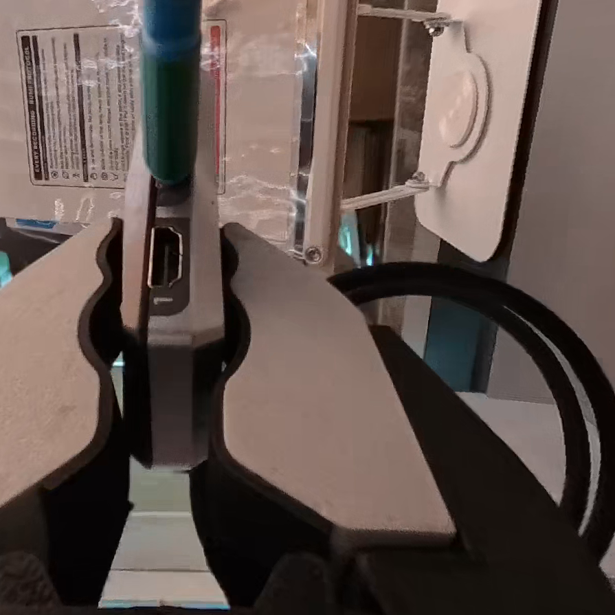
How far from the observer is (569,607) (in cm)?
6.7

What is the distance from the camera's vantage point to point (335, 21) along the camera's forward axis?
0.351 metres

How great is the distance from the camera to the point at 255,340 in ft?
0.301

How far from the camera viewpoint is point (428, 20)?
18.80 inches

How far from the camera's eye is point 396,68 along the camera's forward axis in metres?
2.699

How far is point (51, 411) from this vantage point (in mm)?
73

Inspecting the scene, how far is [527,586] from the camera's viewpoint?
68 mm

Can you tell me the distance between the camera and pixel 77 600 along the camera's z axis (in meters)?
0.161

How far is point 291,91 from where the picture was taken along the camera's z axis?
38.6 centimetres
